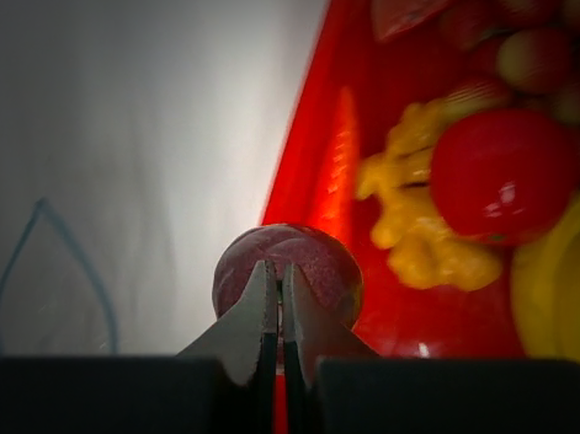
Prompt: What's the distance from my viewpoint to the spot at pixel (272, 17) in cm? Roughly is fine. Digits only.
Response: 38

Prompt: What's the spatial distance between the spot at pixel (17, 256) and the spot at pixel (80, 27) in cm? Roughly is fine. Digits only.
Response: 21

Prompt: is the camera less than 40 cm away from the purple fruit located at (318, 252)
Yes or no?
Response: yes

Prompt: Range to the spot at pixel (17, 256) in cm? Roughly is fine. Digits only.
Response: 44

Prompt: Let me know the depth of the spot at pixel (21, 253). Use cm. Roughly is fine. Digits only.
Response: 44

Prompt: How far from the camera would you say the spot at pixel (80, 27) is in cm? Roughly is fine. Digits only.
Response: 42

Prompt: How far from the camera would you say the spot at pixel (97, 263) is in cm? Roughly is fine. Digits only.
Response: 42

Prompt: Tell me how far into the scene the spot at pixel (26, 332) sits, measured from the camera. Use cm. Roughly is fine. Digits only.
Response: 44

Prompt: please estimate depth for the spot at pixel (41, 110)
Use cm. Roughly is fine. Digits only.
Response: 43

